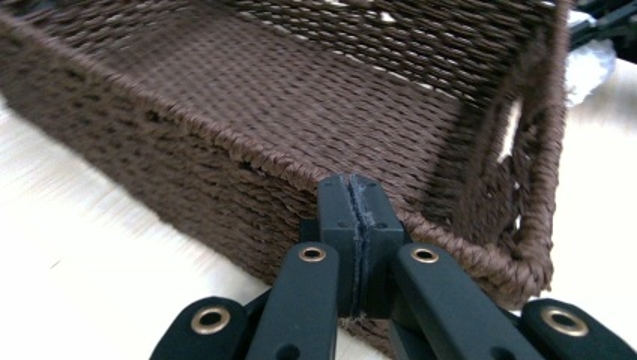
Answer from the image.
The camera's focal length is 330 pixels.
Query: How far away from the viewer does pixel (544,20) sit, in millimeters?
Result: ~260 mm.
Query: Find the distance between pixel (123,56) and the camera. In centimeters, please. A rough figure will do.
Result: ~34 cm.
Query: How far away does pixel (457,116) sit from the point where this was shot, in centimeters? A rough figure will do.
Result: ~32 cm.
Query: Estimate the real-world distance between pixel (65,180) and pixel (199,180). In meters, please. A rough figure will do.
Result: ~0.15 m.
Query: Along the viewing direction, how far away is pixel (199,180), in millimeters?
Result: ~176 mm.
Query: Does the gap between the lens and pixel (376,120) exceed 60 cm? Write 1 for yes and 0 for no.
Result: 0
